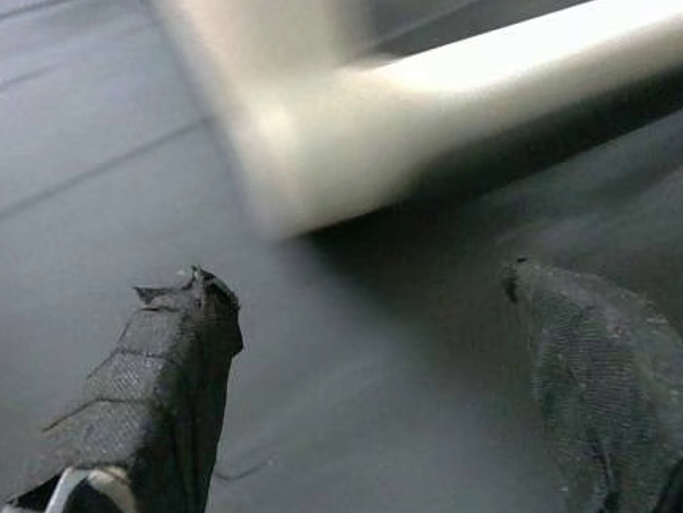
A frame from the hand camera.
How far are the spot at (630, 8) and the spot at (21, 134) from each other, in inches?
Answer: Best guess: 13.1 in.
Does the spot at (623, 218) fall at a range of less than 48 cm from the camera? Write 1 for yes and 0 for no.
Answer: 1
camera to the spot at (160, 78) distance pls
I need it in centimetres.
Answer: The depth is 40.9 cm.
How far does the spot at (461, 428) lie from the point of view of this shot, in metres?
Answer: Looks like 0.159 m.
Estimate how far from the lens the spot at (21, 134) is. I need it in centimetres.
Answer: Looks like 37.8 cm.
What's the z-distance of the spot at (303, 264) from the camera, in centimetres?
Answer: 21.9 cm or so.
